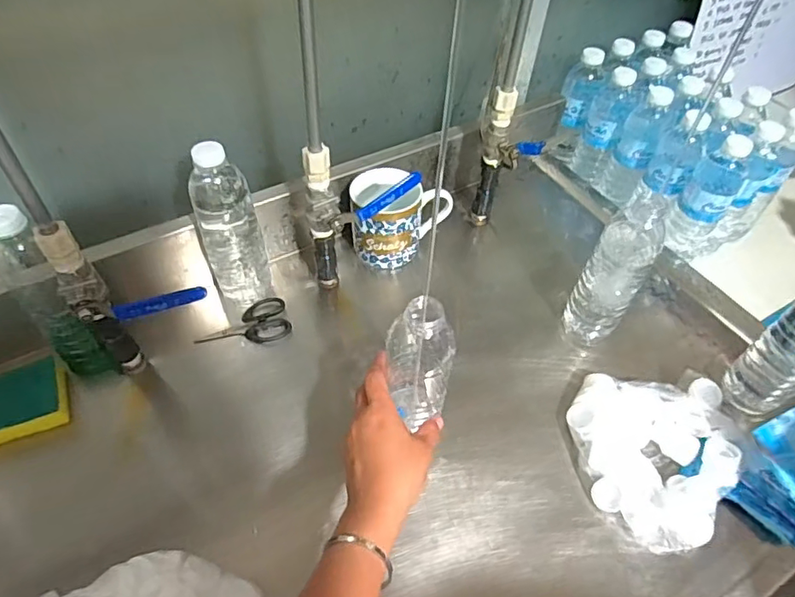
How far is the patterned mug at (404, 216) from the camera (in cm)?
70.8
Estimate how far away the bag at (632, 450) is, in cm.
55.1
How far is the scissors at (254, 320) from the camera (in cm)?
65.0
